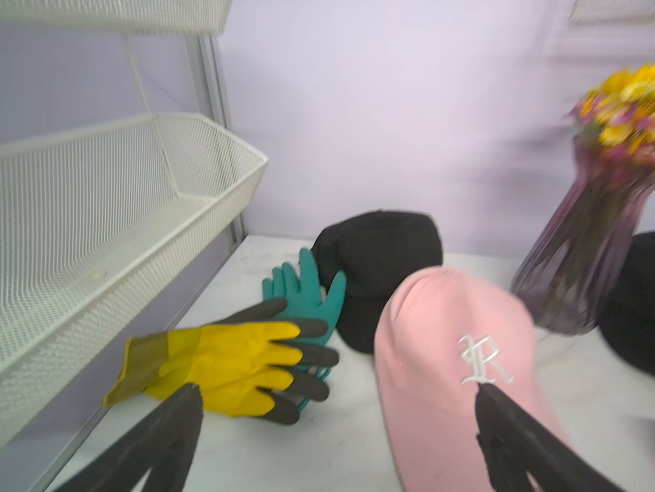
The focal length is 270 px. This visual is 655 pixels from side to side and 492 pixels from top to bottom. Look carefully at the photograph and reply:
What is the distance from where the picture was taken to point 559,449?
63 millimetres

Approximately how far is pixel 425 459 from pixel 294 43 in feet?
1.689

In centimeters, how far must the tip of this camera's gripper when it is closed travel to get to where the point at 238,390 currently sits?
21.9

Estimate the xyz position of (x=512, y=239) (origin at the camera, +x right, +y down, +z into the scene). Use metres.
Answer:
(0.339, -0.011, 0.485)

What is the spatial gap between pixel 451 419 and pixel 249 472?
7.23 inches

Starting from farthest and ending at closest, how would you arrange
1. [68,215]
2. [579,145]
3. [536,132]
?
1. [536,132]
2. [579,145]
3. [68,215]

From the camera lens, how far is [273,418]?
0.257 meters

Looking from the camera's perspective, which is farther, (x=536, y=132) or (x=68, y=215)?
(x=536, y=132)

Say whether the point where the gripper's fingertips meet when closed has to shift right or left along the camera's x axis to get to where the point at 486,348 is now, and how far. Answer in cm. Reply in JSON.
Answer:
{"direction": "right", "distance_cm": 14.1}

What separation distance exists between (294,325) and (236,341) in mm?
65

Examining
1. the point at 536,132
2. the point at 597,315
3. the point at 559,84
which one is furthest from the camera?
the point at 536,132

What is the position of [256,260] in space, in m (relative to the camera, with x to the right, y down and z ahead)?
(-0.128, 0.024, 0.505)

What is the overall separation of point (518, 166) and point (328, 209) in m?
0.330

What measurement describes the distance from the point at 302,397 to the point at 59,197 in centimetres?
26.2

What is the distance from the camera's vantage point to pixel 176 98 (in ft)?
1.264

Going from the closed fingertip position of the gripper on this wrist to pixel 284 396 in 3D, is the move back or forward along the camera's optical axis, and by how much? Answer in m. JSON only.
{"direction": "forward", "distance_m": 0.181}

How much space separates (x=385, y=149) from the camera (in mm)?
462

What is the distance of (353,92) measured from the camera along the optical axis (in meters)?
0.432

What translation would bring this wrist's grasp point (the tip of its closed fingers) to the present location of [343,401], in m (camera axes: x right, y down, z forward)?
(0.012, 0.103, 0.194)

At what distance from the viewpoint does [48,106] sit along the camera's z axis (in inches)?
9.35

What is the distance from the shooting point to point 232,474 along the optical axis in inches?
9.52

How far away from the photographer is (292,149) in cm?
49.6

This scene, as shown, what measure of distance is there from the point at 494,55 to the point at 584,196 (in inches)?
8.67

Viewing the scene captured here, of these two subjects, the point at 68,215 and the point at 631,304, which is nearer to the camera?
the point at 68,215

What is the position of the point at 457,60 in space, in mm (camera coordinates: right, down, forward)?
(186, -247, 380)

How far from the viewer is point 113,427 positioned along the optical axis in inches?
11.03

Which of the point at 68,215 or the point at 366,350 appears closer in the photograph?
the point at 68,215
